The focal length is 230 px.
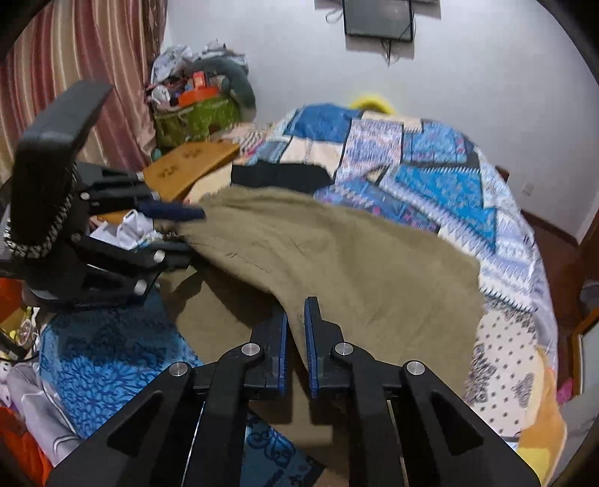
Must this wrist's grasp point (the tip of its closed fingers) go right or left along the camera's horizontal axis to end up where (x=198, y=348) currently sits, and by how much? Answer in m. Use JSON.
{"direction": "left", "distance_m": 0.067}

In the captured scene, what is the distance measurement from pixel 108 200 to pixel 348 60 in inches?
59.48

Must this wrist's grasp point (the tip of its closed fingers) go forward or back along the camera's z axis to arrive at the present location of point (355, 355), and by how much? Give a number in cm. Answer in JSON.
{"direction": "back", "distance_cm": 5.3}

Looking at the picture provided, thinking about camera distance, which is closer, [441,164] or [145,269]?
[145,269]

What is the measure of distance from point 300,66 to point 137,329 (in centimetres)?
163.6

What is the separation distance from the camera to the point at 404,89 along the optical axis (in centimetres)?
102.2

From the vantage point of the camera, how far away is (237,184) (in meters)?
0.542

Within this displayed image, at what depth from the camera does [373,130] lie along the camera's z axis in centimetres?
62.0

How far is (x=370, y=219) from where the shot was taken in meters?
0.289

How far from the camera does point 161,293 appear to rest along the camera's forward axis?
0.175 m

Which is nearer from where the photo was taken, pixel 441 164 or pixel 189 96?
pixel 441 164

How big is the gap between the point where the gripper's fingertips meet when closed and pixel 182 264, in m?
0.086

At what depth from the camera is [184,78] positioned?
1.266m

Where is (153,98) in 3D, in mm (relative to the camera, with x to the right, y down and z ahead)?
(-1085, -1163, 1268)

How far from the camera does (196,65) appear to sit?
1.153 metres

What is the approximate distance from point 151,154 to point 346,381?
1.879 m

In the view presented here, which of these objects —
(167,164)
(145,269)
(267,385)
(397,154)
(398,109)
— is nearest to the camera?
(267,385)

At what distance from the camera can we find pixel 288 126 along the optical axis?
2.259ft

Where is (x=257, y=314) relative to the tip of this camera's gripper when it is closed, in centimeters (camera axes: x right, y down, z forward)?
(-2.5, 0.9, 2.5)

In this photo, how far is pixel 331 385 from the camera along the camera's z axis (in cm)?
6.7

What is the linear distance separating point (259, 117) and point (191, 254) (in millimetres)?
1754

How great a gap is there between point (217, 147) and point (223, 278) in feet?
2.543

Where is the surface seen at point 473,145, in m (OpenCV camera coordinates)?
(0.513, -0.293, 0.462)

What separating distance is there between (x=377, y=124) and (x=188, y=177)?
614mm

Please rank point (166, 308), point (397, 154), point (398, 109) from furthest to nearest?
point (398, 109) → point (397, 154) → point (166, 308)

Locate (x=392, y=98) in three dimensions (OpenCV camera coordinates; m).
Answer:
(0.609, -0.916, 1.101)

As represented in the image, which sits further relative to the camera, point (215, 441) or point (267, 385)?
point (267, 385)
